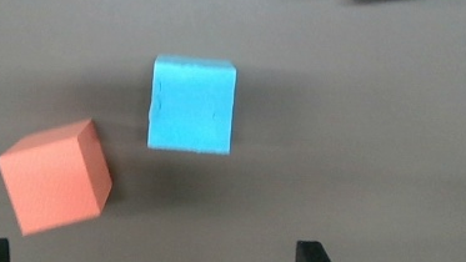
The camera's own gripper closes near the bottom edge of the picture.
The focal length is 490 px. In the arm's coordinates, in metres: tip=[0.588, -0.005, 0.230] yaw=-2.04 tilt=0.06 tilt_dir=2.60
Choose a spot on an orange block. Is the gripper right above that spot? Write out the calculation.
Orange block: pixel (54, 172)
Going straight down, the gripper lands at: (171, 119)
Offset right in the image ~ -0.084 m
Offset up in the image ~ -0.038 m
Image right, in the arm's axes = (cos(yaw), sin(yaw)) = (cos(-2.04), sin(-2.04)) = (-0.452, -0.892)
Image up, in the arm's axes = (-sin(yaw), cos(yaw)) = (0.892, -0.452)
Move = offset right * image right + offset up * image up = -0.084 * (-0.452, -0.892) + (-0.038) * (0.892, -0.452) = (0.004, 0.092) m
New position = tip + move = (0.588, -0.005) + (0.004, 0.092) = (0.592, 0.087) m
Distance to move = sqrt(0.004**2 + 0.092**2) = 0.092 m
Lined up (within 0.02 m)? 0.092 >= 0.02, so no
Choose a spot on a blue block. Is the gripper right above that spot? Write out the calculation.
Blue block: pixel (190, 114)
Going straight down, the gripper lands at: (171, 119)
Offset right in the image ~ 0.013 m
Offset up in the image ~ 0.002 m
Image right, in the arm's axes = (cos(yaw), sin(yaw)) = (cos(-2.04), sin(-2.04)) = (-0.452, -0.892)
Image up, in the arm's axes = (-sin(yaw), cos(yaw)) = (0.892, -0.452)
Move = offset right * image right + offset up * image up = 0.013 * (-0.452, -0.892) + 0.002 * (0.892, -0.452) = (-0.004, -0.013) m
New position = tip + move = (0.588, -0.005) + (-0.004, -0.013) = (0.584, -0.018) m
Distance to move = sqrt((-0.004)**2 + (-0.013)**2) = 0.014 m
Lined up (within 0.02 m)? 0.014 < 0.02, so yes
